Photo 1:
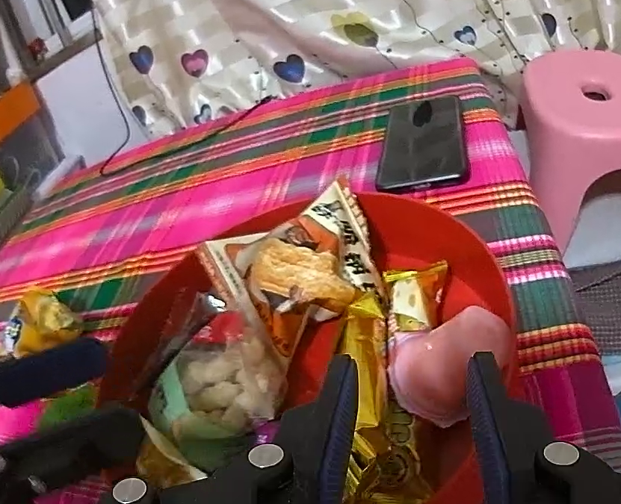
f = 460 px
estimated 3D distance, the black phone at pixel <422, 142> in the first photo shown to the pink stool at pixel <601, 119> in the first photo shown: 23.9 cm
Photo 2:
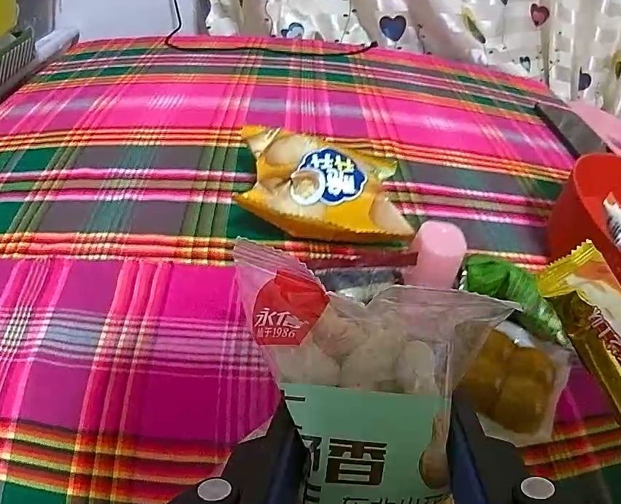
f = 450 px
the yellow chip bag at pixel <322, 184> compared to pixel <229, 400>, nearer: pixel <229, 400>
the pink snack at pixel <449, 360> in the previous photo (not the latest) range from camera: 16.1 cm
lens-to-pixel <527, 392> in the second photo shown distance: 18.5 cm
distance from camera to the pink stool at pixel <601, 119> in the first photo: 43.1 cm
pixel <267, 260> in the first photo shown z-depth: 23.9 cm
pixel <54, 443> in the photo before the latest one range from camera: 10.8 cm
